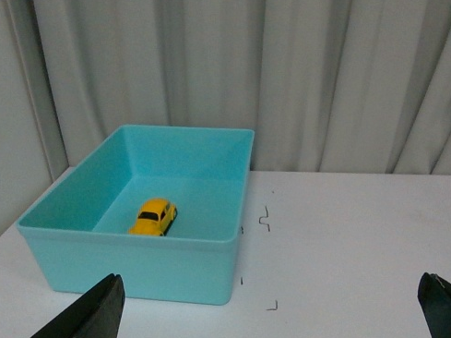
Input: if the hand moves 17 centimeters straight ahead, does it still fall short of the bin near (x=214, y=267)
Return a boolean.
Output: True
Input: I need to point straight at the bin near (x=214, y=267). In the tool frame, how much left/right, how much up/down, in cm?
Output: 2.8 centimeters to the left and 17.9 centimeters down
